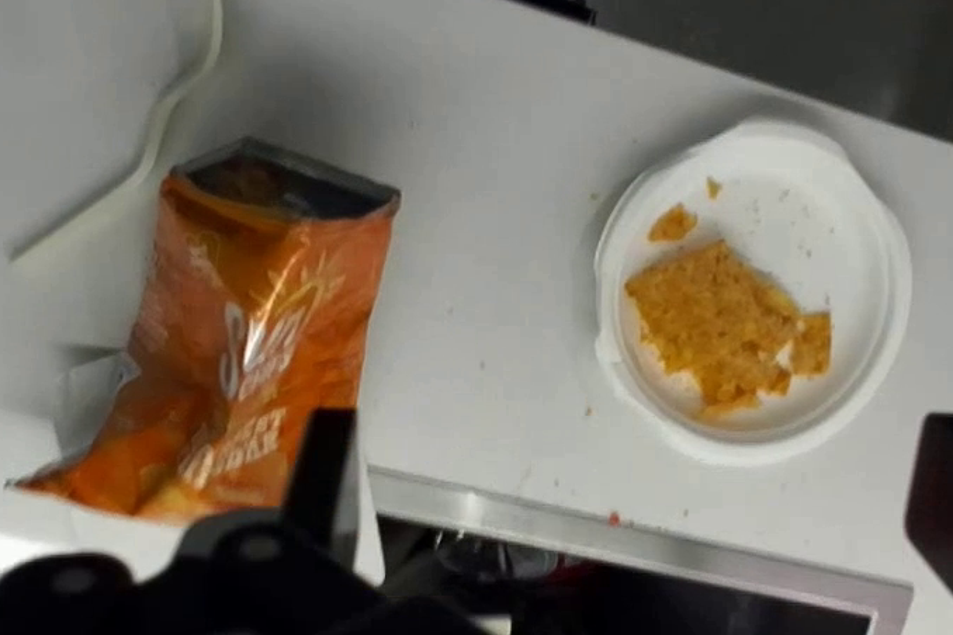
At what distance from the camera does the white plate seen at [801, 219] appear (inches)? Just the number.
18.2
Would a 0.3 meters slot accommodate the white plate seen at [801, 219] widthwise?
Yes
